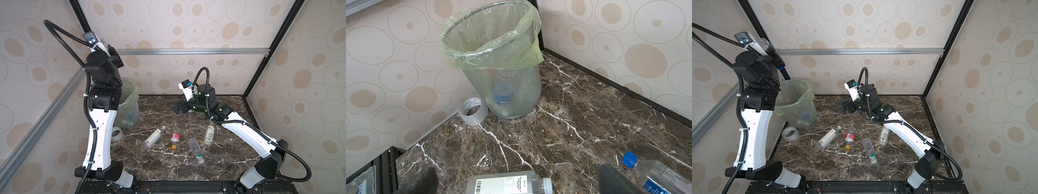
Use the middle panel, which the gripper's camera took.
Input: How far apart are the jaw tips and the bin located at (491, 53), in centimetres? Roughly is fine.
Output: 29
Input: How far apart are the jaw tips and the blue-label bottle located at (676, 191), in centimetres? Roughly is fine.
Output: 39
